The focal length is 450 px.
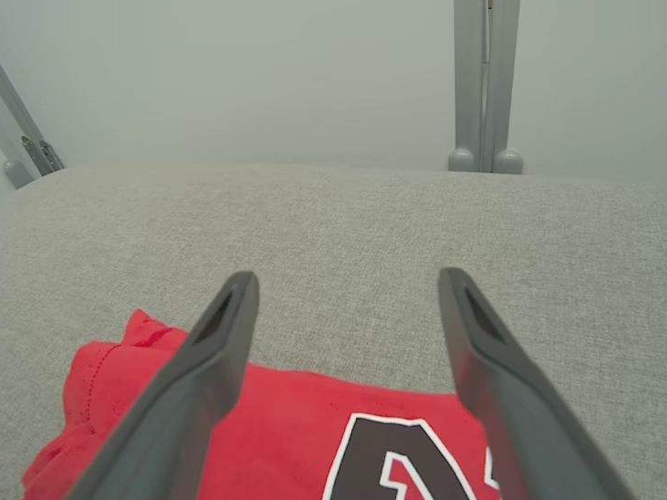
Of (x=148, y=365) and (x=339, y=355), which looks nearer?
(x=148, y=365)

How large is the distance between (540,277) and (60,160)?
1.178 m

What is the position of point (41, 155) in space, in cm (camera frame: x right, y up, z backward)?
(-70.9, 22.9, -107.3)

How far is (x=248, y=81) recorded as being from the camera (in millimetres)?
752

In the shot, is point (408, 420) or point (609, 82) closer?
point (408, 420)

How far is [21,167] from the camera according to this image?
1000 mm

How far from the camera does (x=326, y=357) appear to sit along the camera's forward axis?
0.254 m

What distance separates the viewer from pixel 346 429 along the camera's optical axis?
0.623ft

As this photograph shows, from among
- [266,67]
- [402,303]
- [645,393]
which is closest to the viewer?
[645,393]

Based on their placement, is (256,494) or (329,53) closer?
(256,494)

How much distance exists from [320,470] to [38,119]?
1.168 meters

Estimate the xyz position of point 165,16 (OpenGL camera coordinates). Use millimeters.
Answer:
(-278, 386, -733)

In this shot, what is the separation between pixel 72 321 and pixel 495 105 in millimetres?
575

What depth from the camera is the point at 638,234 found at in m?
0.296

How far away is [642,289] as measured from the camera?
0.256 meters

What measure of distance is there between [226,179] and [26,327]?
224 millimetres

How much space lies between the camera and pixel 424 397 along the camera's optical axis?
0.658 feet

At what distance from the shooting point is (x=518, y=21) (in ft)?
1.806

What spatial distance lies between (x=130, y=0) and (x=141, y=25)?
0.040 meters

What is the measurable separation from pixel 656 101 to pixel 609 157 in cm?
8.8

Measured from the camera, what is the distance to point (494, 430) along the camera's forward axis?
2.99 inches

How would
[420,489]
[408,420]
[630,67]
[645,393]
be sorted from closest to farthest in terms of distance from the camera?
[420,489] → [408,420] → [645,393] → [630,67]

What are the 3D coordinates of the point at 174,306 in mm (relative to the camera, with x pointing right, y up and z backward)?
(-110, -39, -310)
